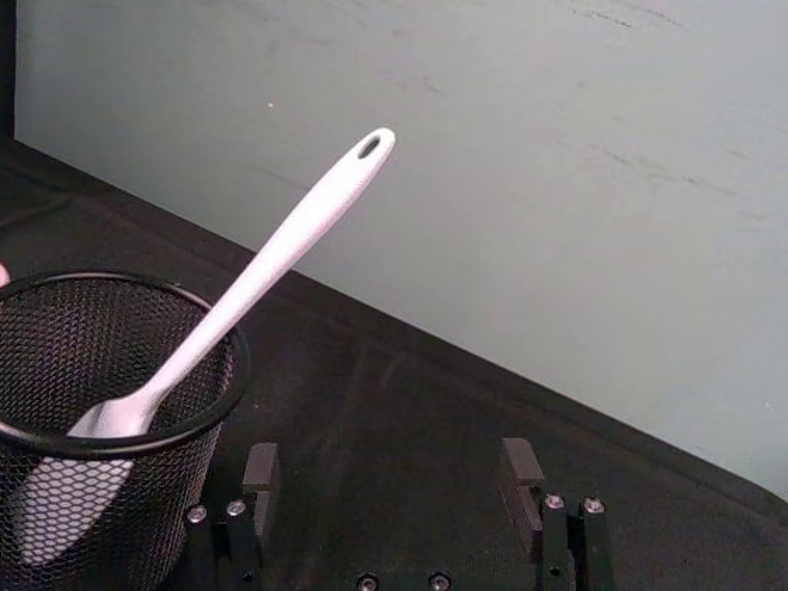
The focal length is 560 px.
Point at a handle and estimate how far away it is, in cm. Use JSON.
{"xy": [329, 198], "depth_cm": 19.7}
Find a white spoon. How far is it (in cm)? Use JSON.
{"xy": [61, 500], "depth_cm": 16.5}
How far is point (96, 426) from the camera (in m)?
0.201
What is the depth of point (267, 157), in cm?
75.6
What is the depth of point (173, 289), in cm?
21.5
